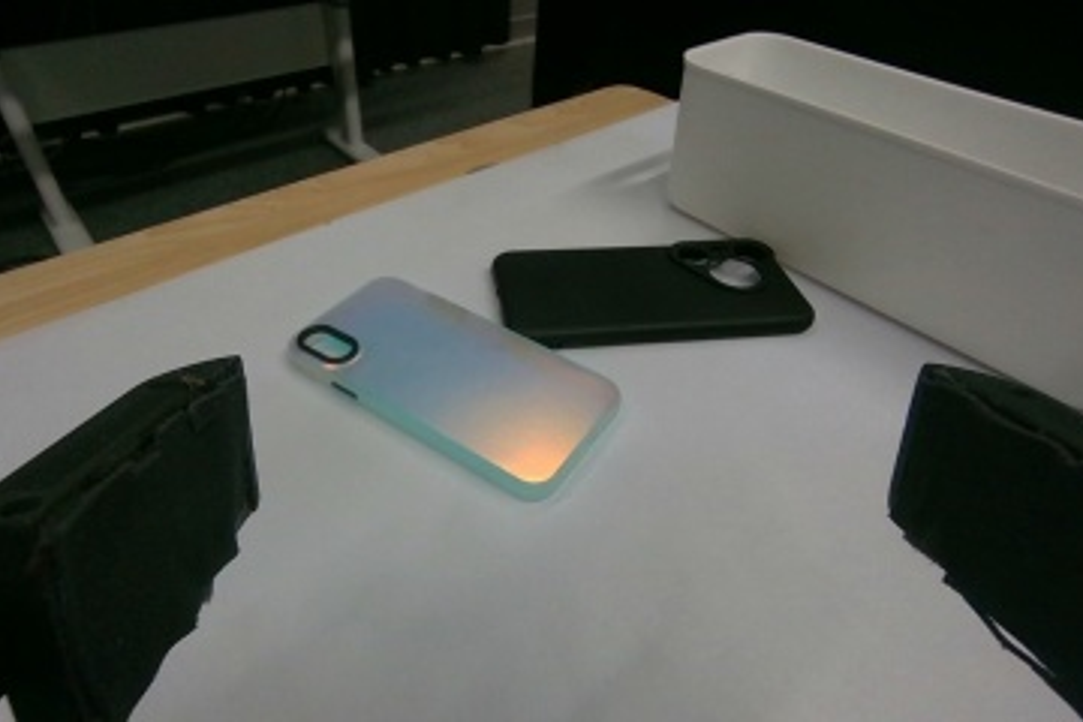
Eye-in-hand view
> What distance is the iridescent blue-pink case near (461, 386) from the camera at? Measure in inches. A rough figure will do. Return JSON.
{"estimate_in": 11}
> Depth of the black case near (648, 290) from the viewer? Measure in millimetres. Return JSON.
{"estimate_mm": 348}
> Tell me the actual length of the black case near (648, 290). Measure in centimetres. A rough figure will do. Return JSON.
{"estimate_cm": 16}
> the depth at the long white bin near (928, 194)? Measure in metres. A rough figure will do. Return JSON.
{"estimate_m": 0.31}
